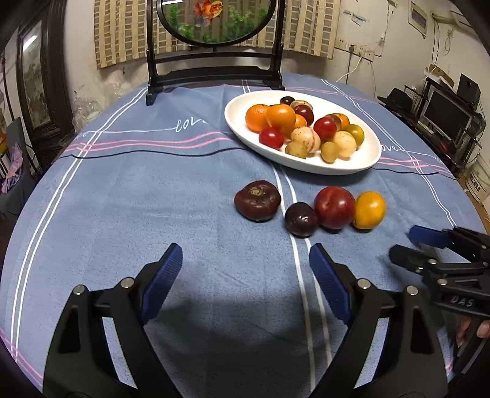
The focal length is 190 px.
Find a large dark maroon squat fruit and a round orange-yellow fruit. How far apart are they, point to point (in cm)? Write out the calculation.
Large dark maroon squat fruit: at (257, 200), depth ≈ 16.5 cm
Round orange-yellow fruit: at (369, 210), depth ≈ 15.2 cm
Difference in the image plane ≈ 10.8 cm
Depth difference = 16.5 - 15.2 = 1.3 cm
Straight-line distance = √(difference in the image plane² + depth difference²) = √(10.8² + 1.3²) = 10.9 cm
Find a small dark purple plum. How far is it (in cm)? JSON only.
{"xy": [300, 219], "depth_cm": 15.3}
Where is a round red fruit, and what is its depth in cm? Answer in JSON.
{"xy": [334, 207], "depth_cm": 14.9}
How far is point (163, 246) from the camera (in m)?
0.147
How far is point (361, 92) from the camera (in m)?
0.547
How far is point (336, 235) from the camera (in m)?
0.164
